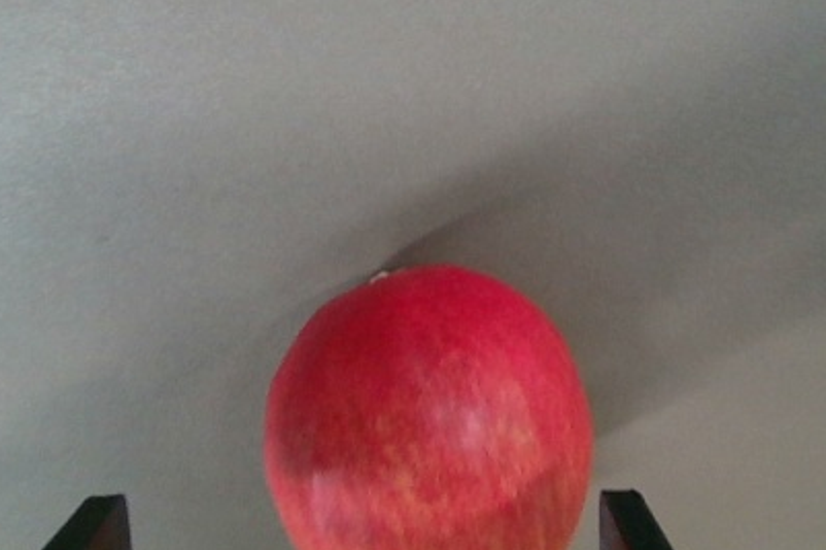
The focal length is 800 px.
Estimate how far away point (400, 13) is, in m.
0.19
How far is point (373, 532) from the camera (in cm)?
15.8
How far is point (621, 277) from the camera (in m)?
0.21
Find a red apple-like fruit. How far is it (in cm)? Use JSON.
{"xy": [429, 425], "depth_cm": 15.8}
